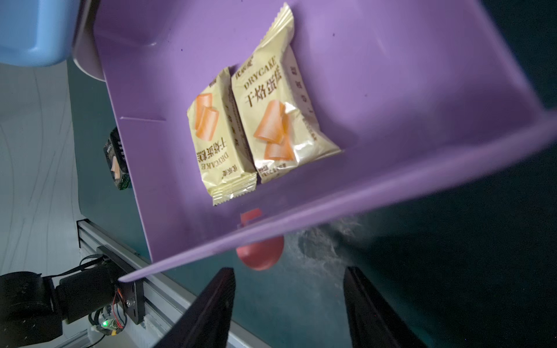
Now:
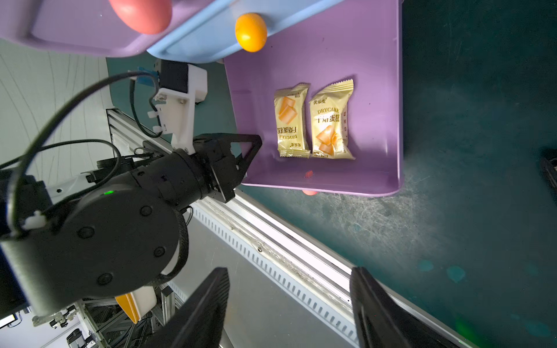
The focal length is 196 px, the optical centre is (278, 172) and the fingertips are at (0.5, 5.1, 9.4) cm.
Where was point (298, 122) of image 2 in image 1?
[224, 126]
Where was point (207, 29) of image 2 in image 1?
out of view
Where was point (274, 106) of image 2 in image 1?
[188, 120]
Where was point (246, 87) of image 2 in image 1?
[152, 111]
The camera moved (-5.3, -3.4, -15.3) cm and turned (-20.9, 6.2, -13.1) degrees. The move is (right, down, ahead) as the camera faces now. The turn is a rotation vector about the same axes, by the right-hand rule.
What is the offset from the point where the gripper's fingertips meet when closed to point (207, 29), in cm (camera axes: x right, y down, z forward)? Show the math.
Match in image 1: out of view, so can't triangulate
Depth by eye ≈ 14.2 cm
Right of the camera ≈ -5.2 cm
Down from the camera ≈ -9.7 cm
From the fingertips = (right, down, depth) − fingertips = (-5.2, -9.7, 14.2) − (0.5, 5.1, 9.4) = (-5.7, -14.8, 4.8) cm
Between the fingers? no
